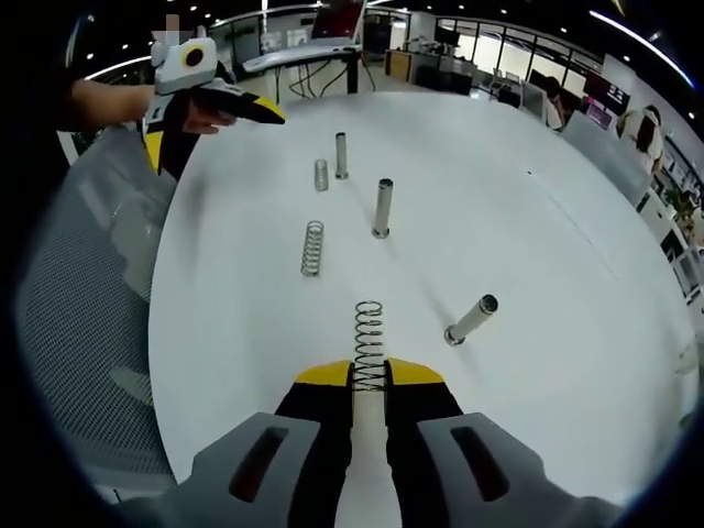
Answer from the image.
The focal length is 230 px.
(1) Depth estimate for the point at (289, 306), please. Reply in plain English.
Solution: Looking through the camera, the point at (289, 306) is about 6.9 inches away.
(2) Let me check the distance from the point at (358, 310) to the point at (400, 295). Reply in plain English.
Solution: The distance separating the point at (358, 310) and the point at (400, 295) is roughly 1.4 inches.
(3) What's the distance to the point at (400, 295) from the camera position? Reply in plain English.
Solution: The camera is separated from the point at (400, 295) by 7.2 inches.
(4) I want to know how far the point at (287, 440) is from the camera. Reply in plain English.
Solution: The photo places the point at (287, 440) at a depth of 1.8 inches.
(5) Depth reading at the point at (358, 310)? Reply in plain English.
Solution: The camera is separated from the point at (358, 310) by 6.8 inches.
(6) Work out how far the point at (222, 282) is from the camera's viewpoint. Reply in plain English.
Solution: The point at (222, 282) lies at roughly 7.2 inches from the camera.
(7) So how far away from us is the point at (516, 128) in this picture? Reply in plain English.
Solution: The distance between the lens and the point at (516, 128) is 20.4 inches.
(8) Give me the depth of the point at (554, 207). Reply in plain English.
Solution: From the viewpoint of this photo, the point at (554, 207) is 10.8 inches away.
